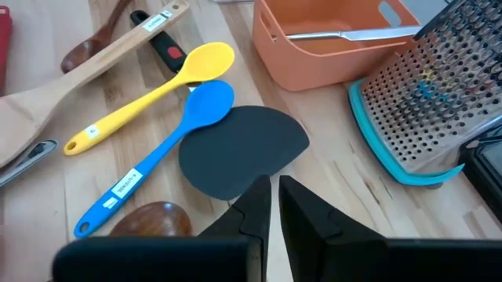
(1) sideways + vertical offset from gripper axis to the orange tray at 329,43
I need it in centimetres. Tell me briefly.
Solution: It's 10.2 cm right and 6.0 cm up.
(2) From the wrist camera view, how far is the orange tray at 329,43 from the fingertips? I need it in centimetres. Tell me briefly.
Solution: approx 31.9 cm
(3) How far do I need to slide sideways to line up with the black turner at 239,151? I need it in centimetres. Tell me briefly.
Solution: 2.2 cm left.
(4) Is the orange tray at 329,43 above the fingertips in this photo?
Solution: Yes.
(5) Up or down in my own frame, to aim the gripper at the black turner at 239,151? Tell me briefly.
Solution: Move the gripper down.
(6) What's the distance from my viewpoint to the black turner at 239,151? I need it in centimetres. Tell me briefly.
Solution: Its depth is about 24.9 cm.
